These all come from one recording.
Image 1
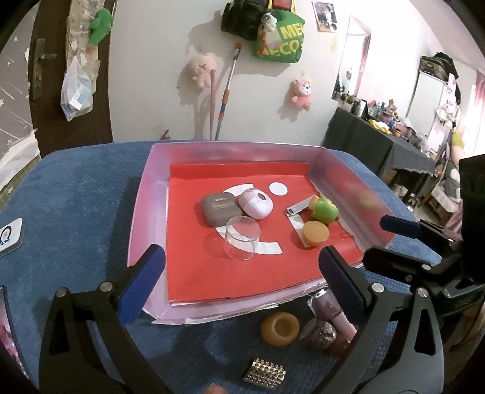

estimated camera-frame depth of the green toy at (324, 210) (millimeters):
245
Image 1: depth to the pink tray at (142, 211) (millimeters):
168
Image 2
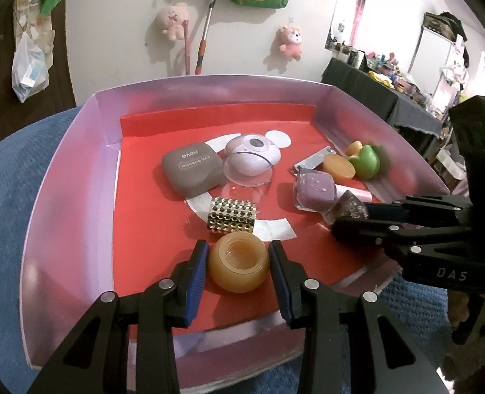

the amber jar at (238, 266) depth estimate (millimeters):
103
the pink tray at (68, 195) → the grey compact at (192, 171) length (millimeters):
96
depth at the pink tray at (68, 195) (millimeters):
89
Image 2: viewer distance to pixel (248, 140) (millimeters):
178
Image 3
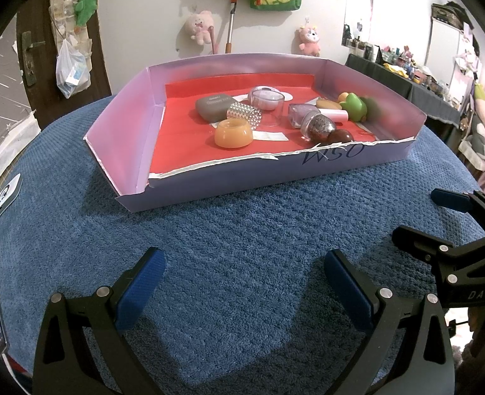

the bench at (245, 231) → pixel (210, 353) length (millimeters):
77
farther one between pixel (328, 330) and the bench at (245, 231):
bench at (245, 231)
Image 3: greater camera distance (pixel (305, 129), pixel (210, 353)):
pixel (305, 129)
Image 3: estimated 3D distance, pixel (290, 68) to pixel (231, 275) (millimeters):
322
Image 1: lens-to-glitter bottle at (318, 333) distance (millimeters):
120
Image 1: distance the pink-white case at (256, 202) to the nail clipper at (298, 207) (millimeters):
78
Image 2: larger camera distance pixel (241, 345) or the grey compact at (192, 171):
grey compact at (192, 171)
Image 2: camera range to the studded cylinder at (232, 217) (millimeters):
123
